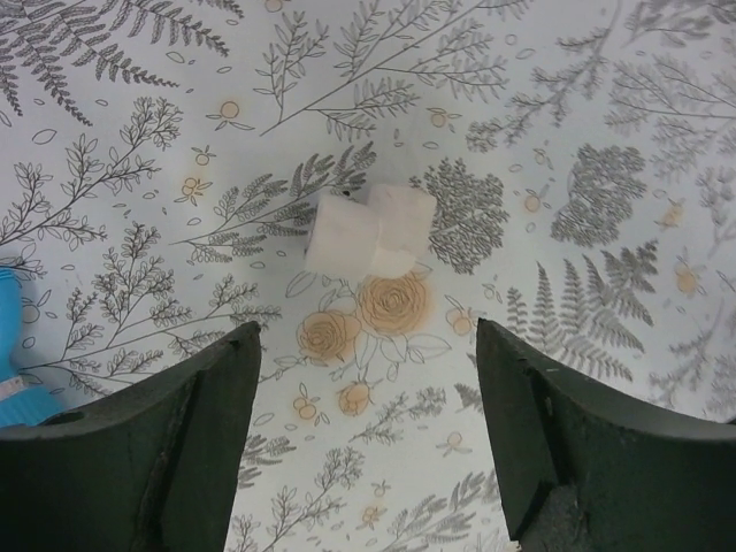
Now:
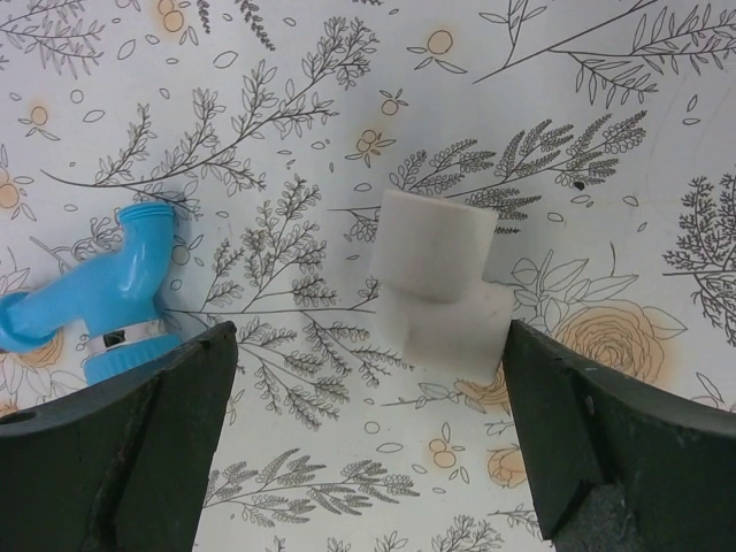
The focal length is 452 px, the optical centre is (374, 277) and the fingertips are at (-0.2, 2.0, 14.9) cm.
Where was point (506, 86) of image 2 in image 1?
[283, 135]
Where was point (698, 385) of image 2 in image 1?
[447, 303]
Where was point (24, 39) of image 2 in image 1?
out of view
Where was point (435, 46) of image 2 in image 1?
[226, 113]
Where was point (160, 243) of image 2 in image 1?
[8, 304]
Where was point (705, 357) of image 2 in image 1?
[446, 284]
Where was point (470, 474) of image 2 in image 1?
[329, 415]
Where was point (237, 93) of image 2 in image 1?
[62, 163]
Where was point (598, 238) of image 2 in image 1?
[366, 225]
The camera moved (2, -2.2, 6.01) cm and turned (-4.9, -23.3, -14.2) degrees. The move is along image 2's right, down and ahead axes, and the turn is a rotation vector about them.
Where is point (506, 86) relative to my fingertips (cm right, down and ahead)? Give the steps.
In image 1: (283, 135)
Lens distortion: small
With the camera's turn undone = (283, 135) rotated by (4.9, 23.3, 14.2) degrees = (513, 93)
Disparity in x = 513 − 506 = 7 px, too small to triangulate
Depth ≈ 15.5 cm
Right of the camera = (x − centre x) × depth / focal length = (506 − 374) × 15.5 / 452 = 4.5 cm
Down from the camera = (y − centre y) × depth / focal length = (86 − 277) × 15.5 / 452 = -6.5 cm
From the fingertips = (right, down, depth) − fingertips = (4.5, -6.5, 15.5) − (-0.2, 2.0, 14.9) = (4.7, -8.5, 0.6) cm
If I closed now, would that point be between the fingertips? no
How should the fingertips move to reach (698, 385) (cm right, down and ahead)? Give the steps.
In image 1: (447, 303)
Lens distortion: small
With the camera's turn undone = (447, 303) rotated by (4.9, 23.3, 14.2) degrees = (653, 311)
Disparity in y = 311 − 385 = -74 px
Pixels from centre = 311 − 277 = 34 px
Depth = (focal length × move down − pixels from centre × move ahead) / disparity = (452 × (-2.2) − 34 × 6.01) / (-74) = (-994.4 − 204.34) / (-74) = -1198.74 / (-74) = 16.2 cm
Right of the camera ≈ 11.8 cm
Down from the camera ≈ 3.9 cm
From the fingertips = (right, down, depth) − fingertips = (11.8, 3.9, 16.2) − (-0.2, 2.0, 14.9) = (12.0, 1.9, 1.3) cm
If I closed now, would that point be between the fingertips? no
